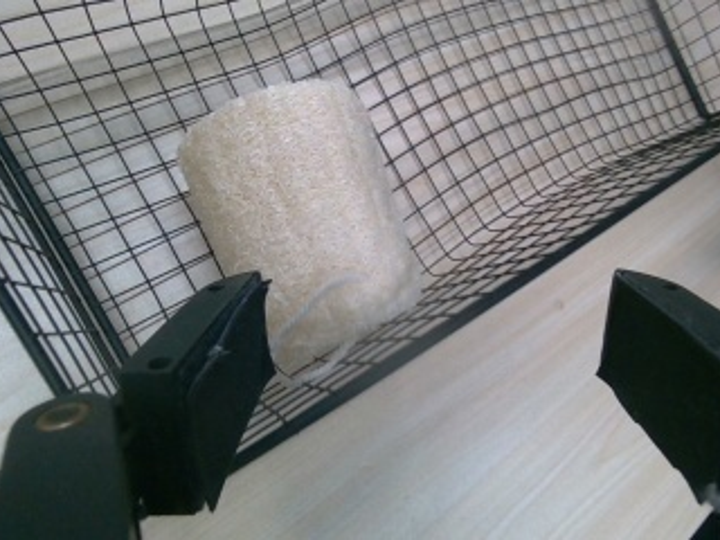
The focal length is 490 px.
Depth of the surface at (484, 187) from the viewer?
23.8 cm.
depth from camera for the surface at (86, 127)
18.4 cm.
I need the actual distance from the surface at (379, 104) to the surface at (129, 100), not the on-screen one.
10.3 cm.
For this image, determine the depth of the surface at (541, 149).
25.3 cm.
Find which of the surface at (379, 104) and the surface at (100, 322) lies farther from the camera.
The surface at (379, 104).
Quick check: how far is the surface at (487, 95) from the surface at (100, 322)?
20.2 cm.
